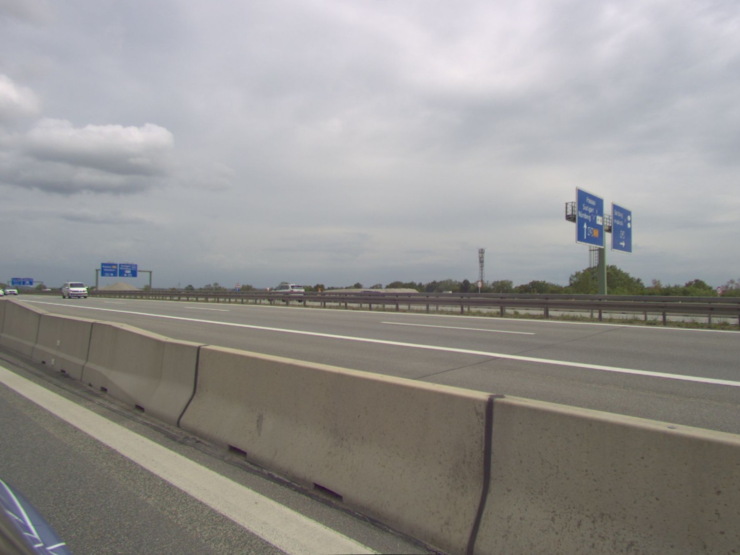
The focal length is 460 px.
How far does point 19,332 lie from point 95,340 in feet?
17.8

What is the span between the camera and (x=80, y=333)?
7611 millimetres

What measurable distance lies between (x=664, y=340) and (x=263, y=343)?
9782 mm

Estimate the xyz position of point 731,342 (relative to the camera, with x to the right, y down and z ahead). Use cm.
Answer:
(821, 143, 1023)

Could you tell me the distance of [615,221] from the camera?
4133cm

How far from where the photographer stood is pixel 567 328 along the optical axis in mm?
14037

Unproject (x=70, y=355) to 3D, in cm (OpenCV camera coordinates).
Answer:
(-524, 133, 824)

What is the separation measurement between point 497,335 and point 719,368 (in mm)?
5502

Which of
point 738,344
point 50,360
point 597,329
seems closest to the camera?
point 50,360

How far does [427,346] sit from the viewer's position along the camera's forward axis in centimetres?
1045

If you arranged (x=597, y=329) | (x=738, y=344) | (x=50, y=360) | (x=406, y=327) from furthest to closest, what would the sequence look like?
1. (x=406, y=327)
2. (x=597, y=329)
3. (x=738, y=344)
4. (x=50, y=360)

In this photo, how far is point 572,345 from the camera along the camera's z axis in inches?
399

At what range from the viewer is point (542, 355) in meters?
8.89

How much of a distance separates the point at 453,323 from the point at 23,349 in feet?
40.0

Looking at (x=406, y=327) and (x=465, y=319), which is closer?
(x=406, y=327)

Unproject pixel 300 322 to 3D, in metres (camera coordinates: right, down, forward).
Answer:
(-2.68, 1.70, 17.92)

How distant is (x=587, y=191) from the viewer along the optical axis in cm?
3658

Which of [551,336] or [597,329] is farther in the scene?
[597,329]

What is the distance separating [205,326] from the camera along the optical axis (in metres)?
17.2

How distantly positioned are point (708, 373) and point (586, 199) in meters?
32.8

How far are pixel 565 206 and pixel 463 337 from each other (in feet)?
91.1

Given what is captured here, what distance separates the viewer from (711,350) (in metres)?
9.22

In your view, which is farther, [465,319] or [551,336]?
[465,319]
